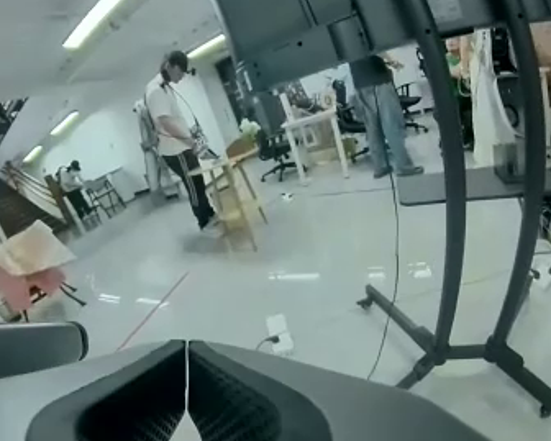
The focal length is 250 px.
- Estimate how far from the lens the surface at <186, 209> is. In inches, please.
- 145.9 in
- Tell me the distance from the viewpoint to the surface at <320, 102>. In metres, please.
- 2.747 m
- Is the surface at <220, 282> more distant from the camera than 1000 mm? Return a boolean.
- true
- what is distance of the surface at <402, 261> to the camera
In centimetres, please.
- 142.2 cm
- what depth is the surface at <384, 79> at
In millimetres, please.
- 2275 mm
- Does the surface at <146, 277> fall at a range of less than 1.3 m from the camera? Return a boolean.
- false
